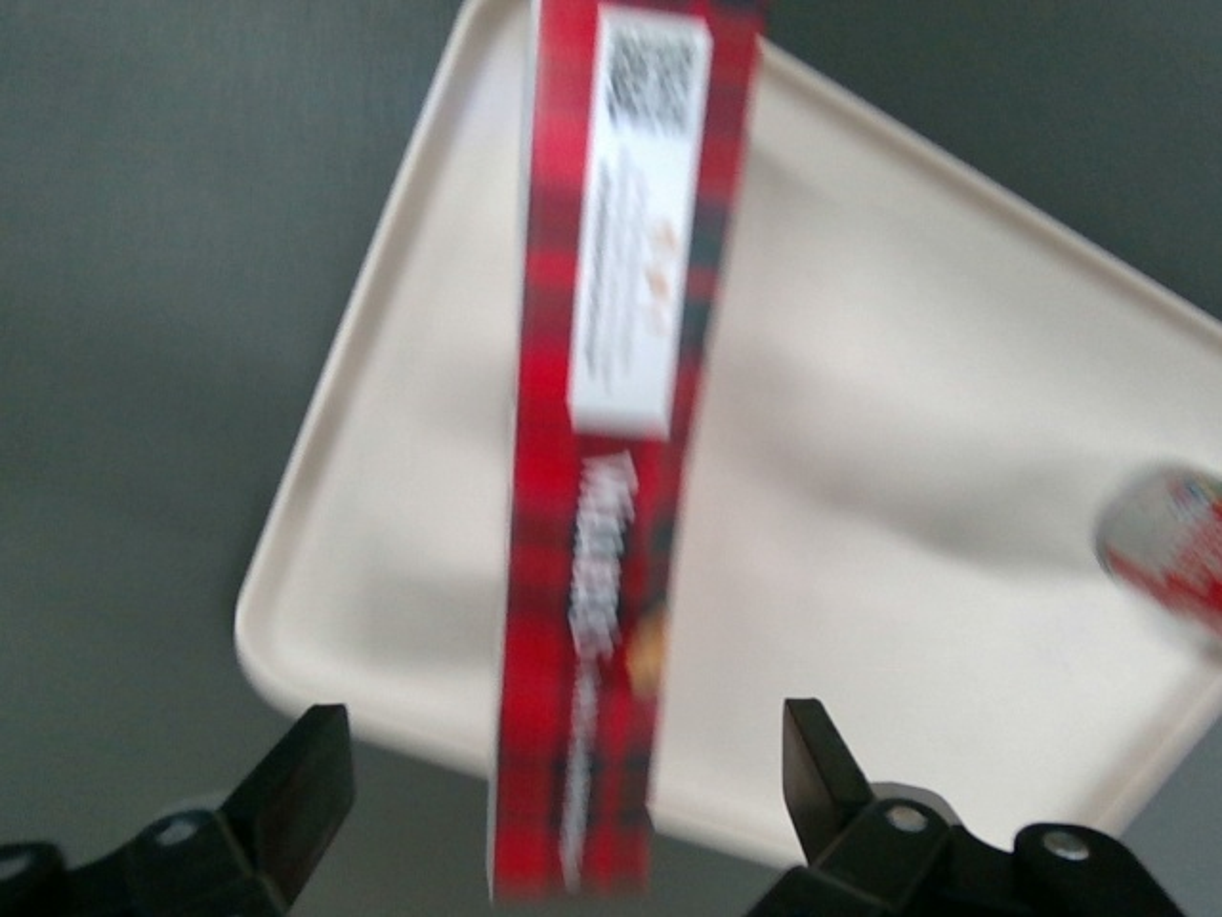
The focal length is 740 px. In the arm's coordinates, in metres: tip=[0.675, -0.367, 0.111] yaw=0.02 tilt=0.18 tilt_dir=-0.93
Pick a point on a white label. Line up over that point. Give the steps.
White label: pixel (638, 230)
Where the gripper would land: (560, 686)
Offset right in the picture ≈ 0.019 m
Offset up in the picture ≈ 0.100 m
Picture right, in the arm's axes = (cos(yaw), sin(yaw)) = (cos(0.02), sin(0.02)) = (1.000, 0.020)
Picture up, in the arm's axes = (-sin(yaw), cos(yaw)) = (-0.020, 1.000)
Move = offset right × picture right + offset up × picture up = 0.019 × (1.000, 0.020) + 0.100 × (-0.020, 1.000) = (0.017, 0.100) m
New position = tip + move = (0.675, -0.367) + (0.017, 0.100) = (0.692, -0.267) m
Distance to move = √(0.017² + 0.100²) = 0.101 m
Lined up before moving (within 0.02 m)? 0.101 ≥ 0.02, so no
